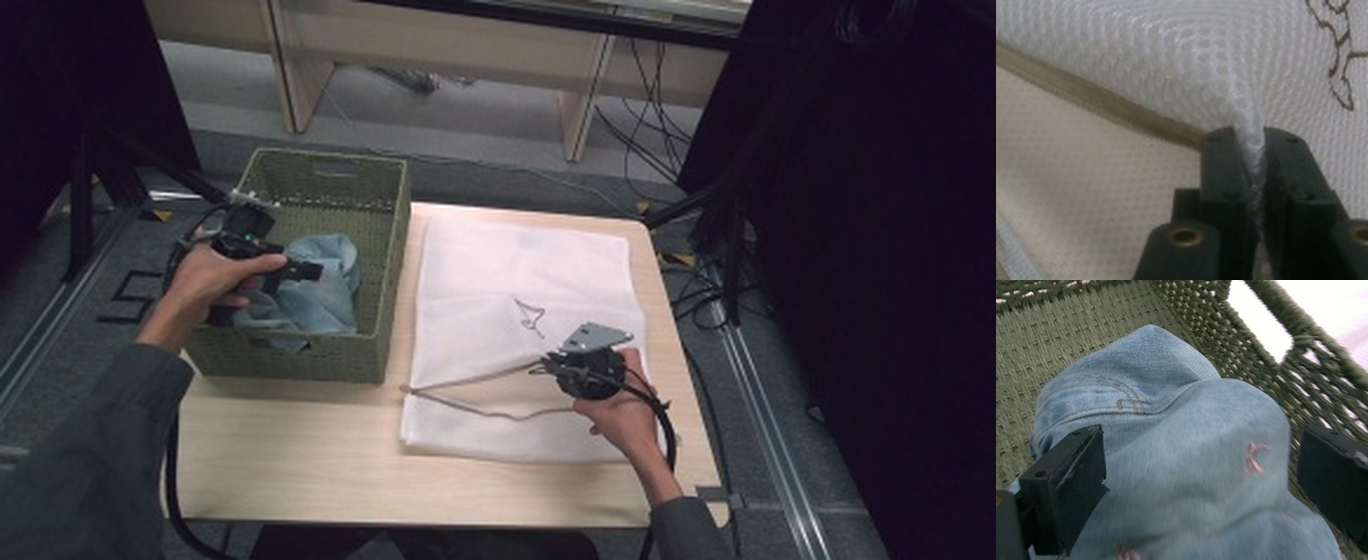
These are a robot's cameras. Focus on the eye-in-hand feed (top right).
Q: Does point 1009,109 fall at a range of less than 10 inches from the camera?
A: Yes.
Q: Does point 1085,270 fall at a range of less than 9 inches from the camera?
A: Yes.
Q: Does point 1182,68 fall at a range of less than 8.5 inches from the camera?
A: Yes.
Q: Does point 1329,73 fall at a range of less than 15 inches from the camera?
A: Yes.
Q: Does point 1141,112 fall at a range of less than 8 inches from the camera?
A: Yes.
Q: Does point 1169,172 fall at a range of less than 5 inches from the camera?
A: No.
